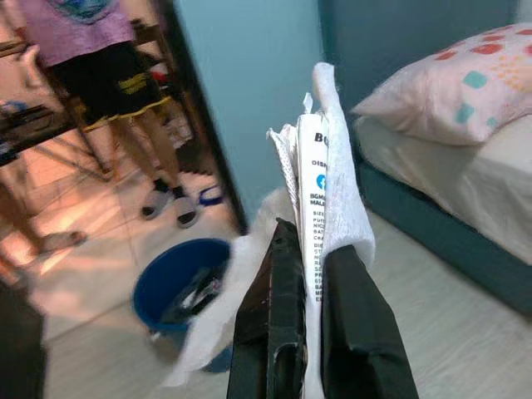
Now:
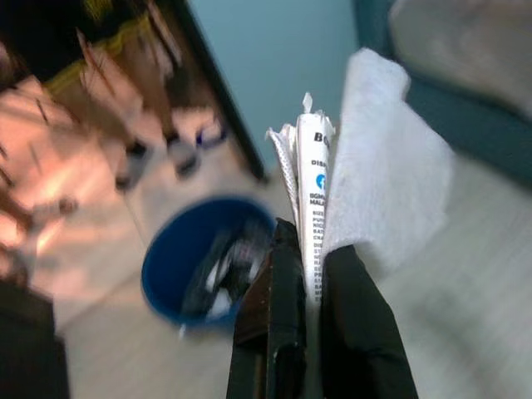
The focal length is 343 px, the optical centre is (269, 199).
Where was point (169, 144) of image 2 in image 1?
[174, 198]
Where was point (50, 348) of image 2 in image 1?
[37, 354]
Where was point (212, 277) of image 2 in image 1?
[188, 301]
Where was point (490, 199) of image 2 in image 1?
[424, 274]
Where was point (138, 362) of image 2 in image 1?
[111, 376]
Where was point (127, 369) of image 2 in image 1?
[100, 381]
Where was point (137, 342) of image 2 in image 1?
[113, 359]
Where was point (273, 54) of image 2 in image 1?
[265, 140]
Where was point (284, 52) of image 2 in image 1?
hidden
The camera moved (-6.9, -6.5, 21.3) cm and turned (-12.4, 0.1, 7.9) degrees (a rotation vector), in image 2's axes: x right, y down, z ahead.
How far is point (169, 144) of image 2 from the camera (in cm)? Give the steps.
Same point in image 1: (174, 198)
Lens distortion: small
Without the rotation = (174, 198) rotated by (12.4, -0.1, -7.9) degrees = (167, 136)
Parallax in y = 136 - 144 = -8 px, too small to triangulate
Estimated depth ≈ 127.4 cm
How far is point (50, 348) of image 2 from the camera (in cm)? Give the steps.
Same point in image 1: (37, 354)
Lens distortion: small
Without the rotation = (37, 354) rotated by (12.4, -0.1, -7.9) degrees = (71, 299)
Parallax in y = 299 - 348 = -49 px
Pixels from centre = 299 - 199 = 100 px
Depth = (focal length * move down - pixels from centre * move ahead) / parallax = (343 * (-6.5) - 100 * 21.3) / (-49) = (-2229.5 - 2130) / (-49) = -4359.5 / (-49) = 89.0 cm
